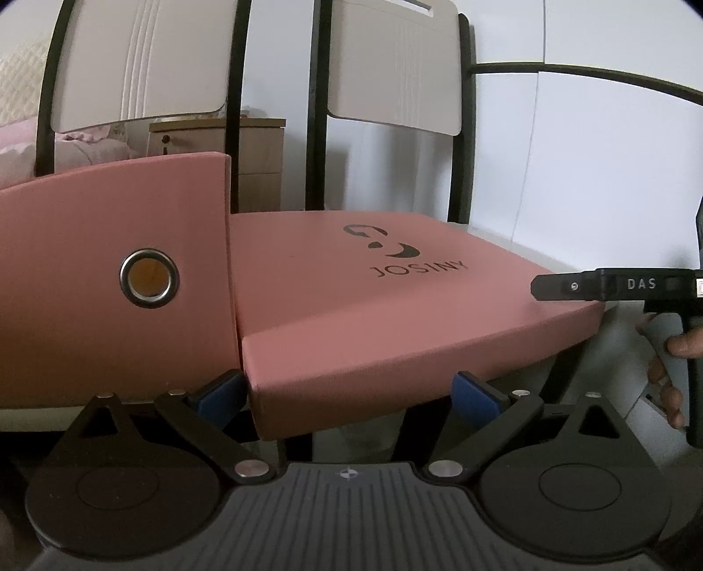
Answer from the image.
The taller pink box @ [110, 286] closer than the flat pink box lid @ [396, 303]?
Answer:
yes
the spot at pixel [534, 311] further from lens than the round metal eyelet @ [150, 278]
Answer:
yes
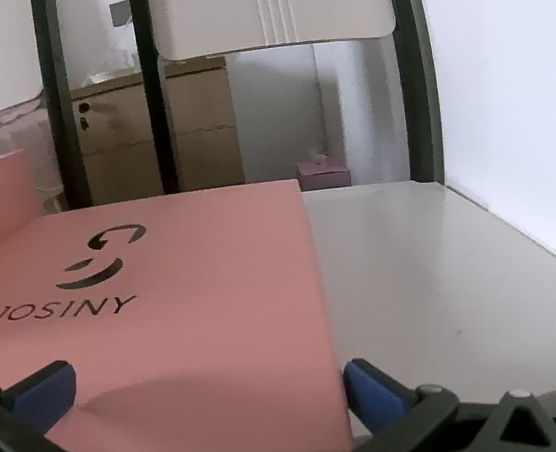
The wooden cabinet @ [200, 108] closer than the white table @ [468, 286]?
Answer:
no
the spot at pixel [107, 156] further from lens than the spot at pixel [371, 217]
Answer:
yes
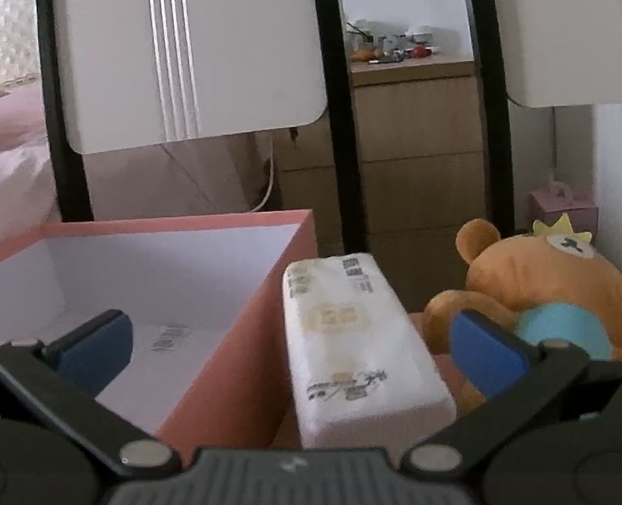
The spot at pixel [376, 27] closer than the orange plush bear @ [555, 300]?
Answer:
no
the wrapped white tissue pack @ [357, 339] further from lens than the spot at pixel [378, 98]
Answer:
no
